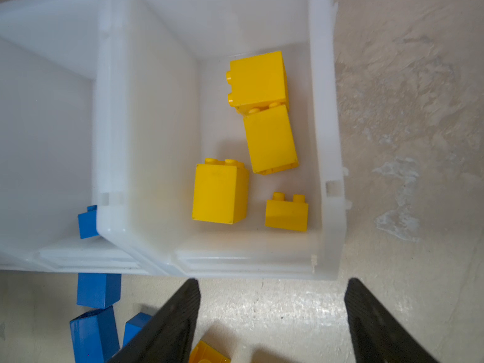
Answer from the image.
Horizontal move in the image needed to bring the yellow block at (221, 189) to the blue lego at (95, 338): left.
Left/right direction to push the yellow brick at (256, 76) to the blue lego at (95, 338): left.
